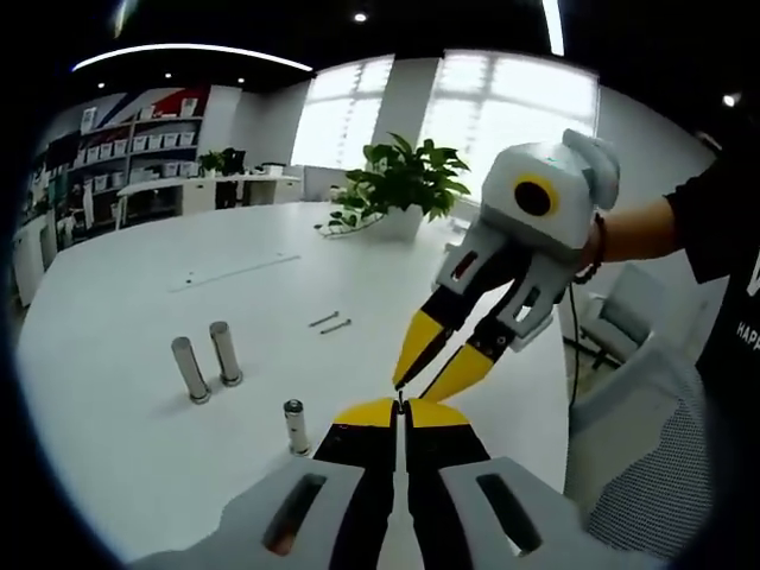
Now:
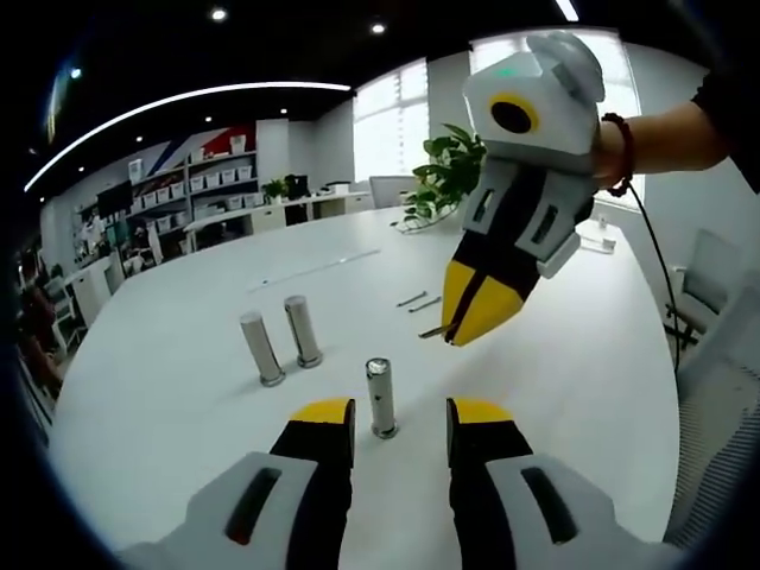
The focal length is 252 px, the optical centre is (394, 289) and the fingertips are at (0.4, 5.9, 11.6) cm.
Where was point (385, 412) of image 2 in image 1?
[299, 439]
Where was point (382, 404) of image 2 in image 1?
[297, 434]
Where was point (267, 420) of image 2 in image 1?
[199, 438]
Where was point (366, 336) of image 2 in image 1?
[282, 357]
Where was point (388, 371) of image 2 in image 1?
[301, 410]
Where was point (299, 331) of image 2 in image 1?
[223, 354]
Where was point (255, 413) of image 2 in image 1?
[185, 432]
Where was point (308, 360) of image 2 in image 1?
[230, 379]
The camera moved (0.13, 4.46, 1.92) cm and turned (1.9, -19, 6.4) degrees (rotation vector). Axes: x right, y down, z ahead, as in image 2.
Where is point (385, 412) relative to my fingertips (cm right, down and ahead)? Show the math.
In image 1: (299, 439)
Lens distortion: too large to triangulate
Depth by eye ≈ 14.1 cm
Right of the camera ≈ -0.6 cm
Down from the camera ≈ 7.5 cm
Offset = (right, down, depth) - fingertips = (-0.6, 7.5, 14.1) - (0.4, 5.9, 11.6) = (-1.0, 1.6, 2.5) cm
Would the fingertips close on that exact spot? no
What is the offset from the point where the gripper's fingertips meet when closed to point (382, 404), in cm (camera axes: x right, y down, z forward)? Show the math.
In image 1: (297, 434)
Lens distortion: too large to triangulate
Depth by eye ≈ 13.7 cm
Right of the camera ≈ -0.7 cm
Down from the camera ≈ 6.7 cm
Offset = (right, down, depth) - fingertips = (-0.7, 6.7, 13.7) - (0.4, 5.9, 11.6) = (-1.1, 0.8, 2.1) cm
Would the fingertips close on that exact spot? no
